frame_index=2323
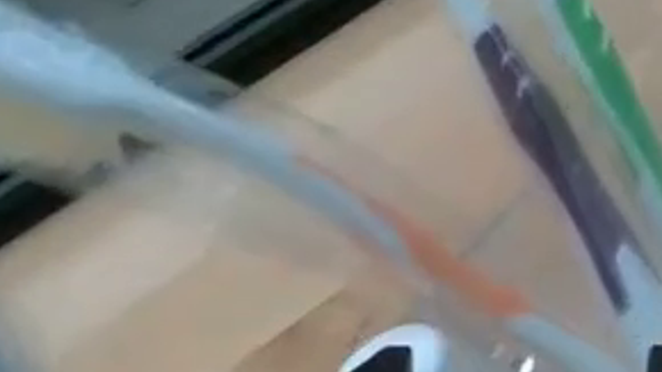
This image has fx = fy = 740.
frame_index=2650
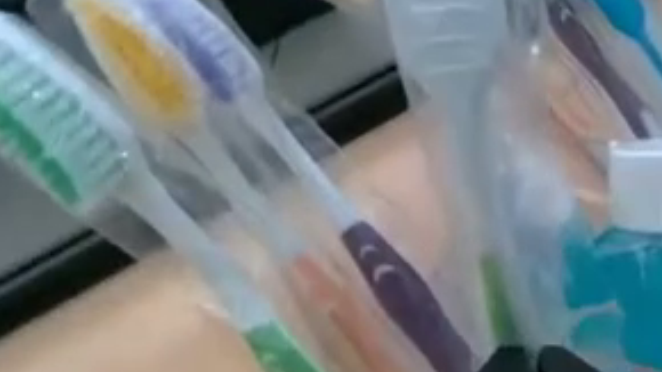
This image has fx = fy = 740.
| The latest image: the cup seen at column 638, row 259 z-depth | 162 millimetres |
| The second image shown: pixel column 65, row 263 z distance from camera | 354 millimetres |
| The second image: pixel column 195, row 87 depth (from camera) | 143 millimetres |
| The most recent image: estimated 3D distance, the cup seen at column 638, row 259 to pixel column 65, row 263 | 269 millimetres |
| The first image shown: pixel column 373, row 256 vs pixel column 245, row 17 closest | pixel column 373, row 256 |
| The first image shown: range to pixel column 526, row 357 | 199 millimetres |
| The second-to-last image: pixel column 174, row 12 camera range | 1959 millimetres |
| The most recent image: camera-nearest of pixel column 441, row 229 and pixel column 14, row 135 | pixel column 14, row 135 |
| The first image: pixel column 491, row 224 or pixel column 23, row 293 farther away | pixel column 23, row 293 |
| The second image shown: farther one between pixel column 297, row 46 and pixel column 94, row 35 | pixel column 297, row 46 |
